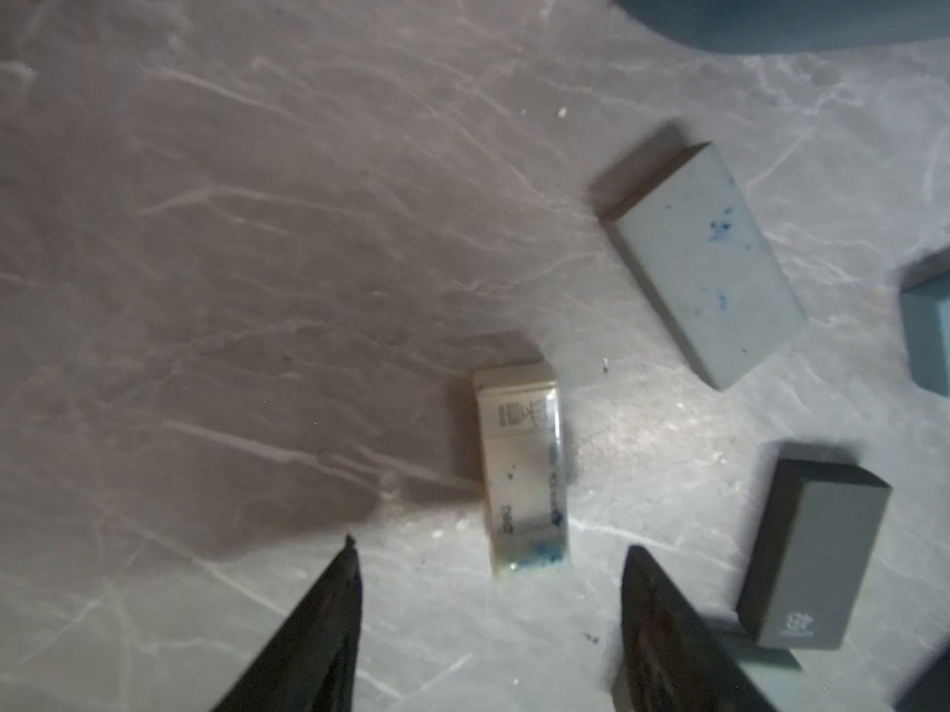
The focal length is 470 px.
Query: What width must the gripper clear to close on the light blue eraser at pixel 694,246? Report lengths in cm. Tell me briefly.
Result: Best guess: 2.6cm.
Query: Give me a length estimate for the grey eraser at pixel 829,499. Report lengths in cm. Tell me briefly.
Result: I'd put the grey eraser at pixel 829,499 at 4.6cm.
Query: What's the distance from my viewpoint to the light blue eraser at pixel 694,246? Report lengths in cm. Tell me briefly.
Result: The light blue eraser at pixel 694,246 sits about 9.6cm away.
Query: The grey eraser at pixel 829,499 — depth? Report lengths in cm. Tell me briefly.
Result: Roughly 11.3cm from the viewpoint.
